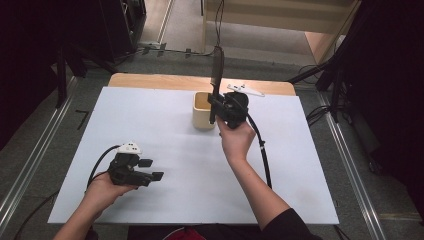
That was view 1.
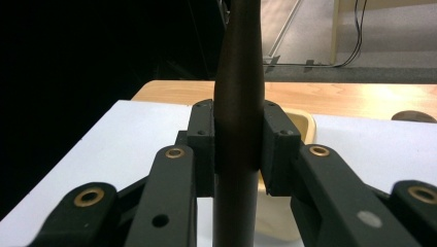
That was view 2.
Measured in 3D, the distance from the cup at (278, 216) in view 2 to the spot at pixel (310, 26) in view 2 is 198 centimeters.
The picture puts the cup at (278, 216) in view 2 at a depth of 18 centimeters.
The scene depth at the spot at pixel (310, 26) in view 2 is 182 centimeters.
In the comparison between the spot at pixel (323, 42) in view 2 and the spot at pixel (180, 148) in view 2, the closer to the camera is the spot at pixel (180, 148) in view 2.
